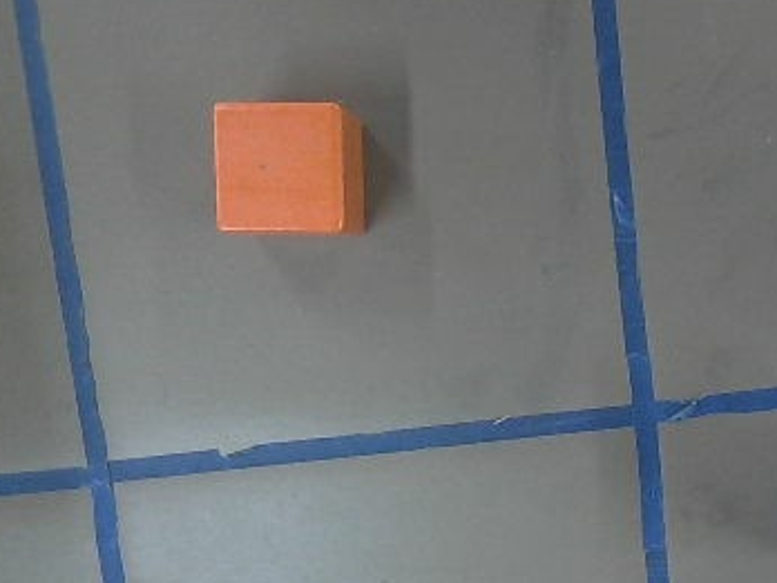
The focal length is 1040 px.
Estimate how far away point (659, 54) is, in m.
0.442
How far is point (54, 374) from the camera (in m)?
0.462
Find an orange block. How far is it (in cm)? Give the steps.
Pixel: (286, 157)
Endpoints: (215, 168), (362, 168)
Span in pixels = 362 − 215 = 147 px
True span ≈ 5.8 cm
Depth = focal length × true span ÷ span in pixels = 1040 × 5.8 ÷ 147 = 41.0 cm
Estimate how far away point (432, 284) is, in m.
0.456
